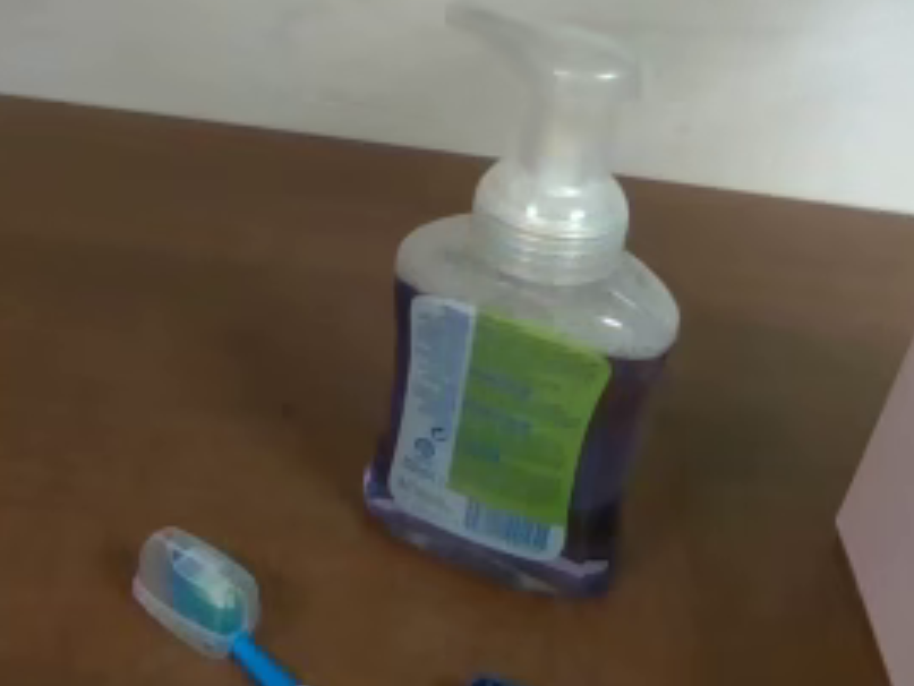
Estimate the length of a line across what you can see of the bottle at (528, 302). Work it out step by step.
True size: about 7.5 cm
Edge pixels: (400, 275), (672, 334)
Size in the image = sqrt((672 - 400)^2 + (334 - 275)^2) = 278 px
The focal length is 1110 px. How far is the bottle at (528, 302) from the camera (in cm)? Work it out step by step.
Depth = focal length * true size / size in the image = 1110 * 7.5 / 278 = 29.9 cm
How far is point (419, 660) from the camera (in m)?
0.312
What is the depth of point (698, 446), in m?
0.419
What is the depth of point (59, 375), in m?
0.405
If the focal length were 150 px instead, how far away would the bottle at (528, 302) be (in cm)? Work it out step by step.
Depth = focal length * true size / size in the image = 150 * 7.5 / 278 = 4.0 cm
